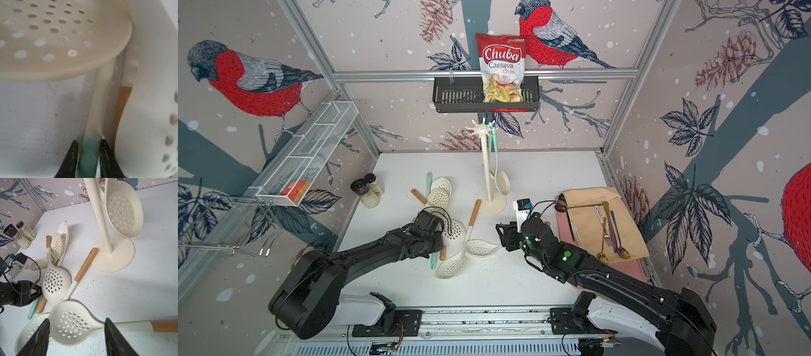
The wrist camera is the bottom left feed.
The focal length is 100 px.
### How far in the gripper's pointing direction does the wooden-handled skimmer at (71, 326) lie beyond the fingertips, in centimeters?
about 10.0 centimeters

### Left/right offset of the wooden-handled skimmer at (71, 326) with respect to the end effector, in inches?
left by 0.5 inches

